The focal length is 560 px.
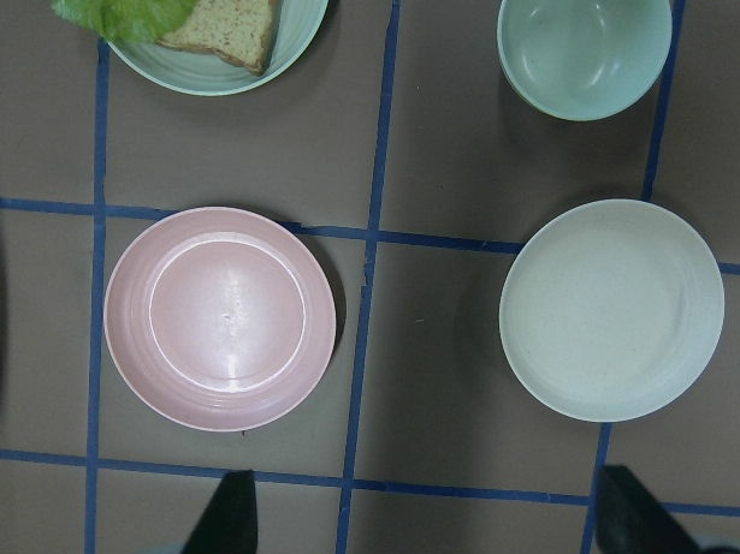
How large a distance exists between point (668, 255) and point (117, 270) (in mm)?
490

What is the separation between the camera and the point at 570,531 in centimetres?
55.0

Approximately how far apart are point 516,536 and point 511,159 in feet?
1.211

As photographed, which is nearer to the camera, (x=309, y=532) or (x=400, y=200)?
(x=400, y=200)

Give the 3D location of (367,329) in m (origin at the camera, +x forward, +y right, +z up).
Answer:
(0.520, -0.002, -0.050)

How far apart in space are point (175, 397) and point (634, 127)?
1.599ft

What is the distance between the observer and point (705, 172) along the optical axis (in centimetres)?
49.7

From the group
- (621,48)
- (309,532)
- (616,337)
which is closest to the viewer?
(621,48)

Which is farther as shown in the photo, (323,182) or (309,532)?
(309,532)

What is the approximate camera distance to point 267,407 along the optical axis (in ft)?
1.709

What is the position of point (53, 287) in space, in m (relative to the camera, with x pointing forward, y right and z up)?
(0.515, -0.290, -0.010)

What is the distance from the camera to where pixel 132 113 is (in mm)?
491

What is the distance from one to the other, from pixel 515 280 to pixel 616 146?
0.151 metres

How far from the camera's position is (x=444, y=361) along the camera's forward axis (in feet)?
1.718

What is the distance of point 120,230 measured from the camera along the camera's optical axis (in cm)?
50.7

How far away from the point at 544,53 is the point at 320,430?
0.399 meters

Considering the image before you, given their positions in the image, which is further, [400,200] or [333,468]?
[333,468]

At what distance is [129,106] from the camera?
49.0 cm

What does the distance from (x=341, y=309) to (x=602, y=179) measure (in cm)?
26.5

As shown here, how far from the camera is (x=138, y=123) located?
492mm

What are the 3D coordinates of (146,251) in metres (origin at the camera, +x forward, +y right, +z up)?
(0.498, -0.198, 0.022)

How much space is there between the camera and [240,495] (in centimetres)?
13.4

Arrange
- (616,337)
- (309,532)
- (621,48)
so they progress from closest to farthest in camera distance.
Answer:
(621,48) < (616,337) < (309,532)
